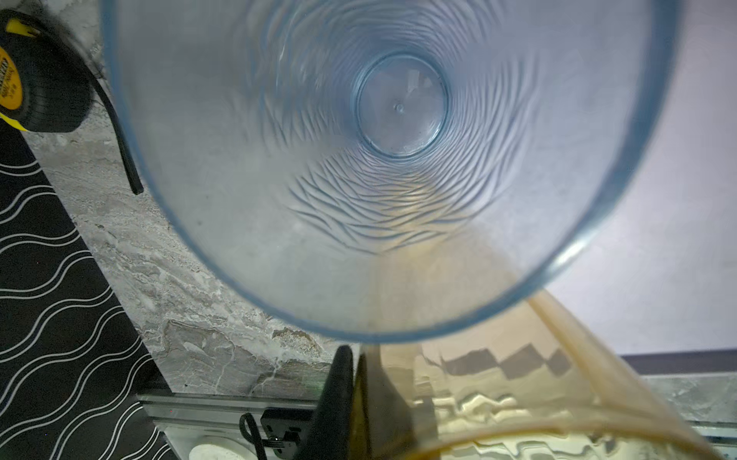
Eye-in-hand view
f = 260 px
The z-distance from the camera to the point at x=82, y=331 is 31.3 centimetres.
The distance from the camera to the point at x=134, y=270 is 27.6 centimetres.
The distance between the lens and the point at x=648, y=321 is 17.7 centimetres.
